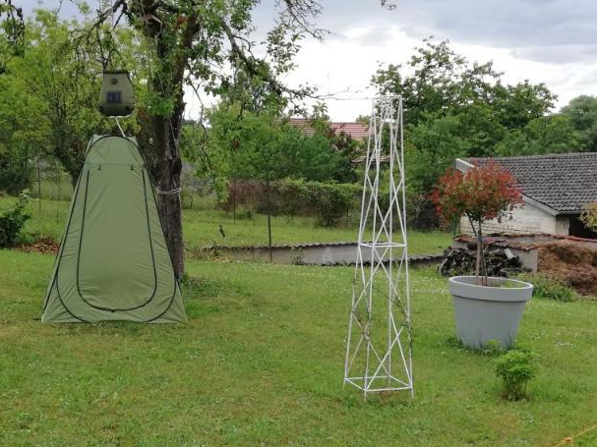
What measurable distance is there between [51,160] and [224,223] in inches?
232

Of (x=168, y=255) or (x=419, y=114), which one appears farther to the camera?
(x=419, y=114)

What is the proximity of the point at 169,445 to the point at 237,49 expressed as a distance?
5.48m

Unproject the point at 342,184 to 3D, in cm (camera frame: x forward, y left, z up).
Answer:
(2583, -151, 133)

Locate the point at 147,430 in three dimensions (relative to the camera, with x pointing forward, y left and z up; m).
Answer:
(5.03, 1.09, -1.49)

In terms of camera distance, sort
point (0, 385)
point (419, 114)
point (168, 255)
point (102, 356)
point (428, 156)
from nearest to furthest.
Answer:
point (0, 385), point (102, 356), point (168, 255), point (428, 156), point (419, 114)

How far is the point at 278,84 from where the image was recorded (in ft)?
30.9

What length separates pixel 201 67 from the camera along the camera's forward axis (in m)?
8.60

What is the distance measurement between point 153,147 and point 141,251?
2.21 m

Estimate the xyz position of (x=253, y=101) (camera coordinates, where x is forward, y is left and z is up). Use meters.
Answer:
(9.31, 0.58, 1.51)

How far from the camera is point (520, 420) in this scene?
5.70 m

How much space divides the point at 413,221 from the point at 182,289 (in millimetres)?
17119

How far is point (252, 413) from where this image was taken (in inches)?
219

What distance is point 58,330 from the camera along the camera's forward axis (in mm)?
7566

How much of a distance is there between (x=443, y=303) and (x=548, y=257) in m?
4.66

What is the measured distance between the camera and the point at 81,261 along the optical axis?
7.85 m

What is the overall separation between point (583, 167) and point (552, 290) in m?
7.55

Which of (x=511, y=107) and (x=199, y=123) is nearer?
(x=199, y=123)

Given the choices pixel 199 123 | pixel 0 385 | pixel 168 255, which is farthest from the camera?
pixel 199 123

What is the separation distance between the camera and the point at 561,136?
101 ft

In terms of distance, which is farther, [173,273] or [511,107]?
[511,107]

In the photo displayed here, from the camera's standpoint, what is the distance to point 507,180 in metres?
8.10

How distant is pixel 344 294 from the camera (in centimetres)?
1121
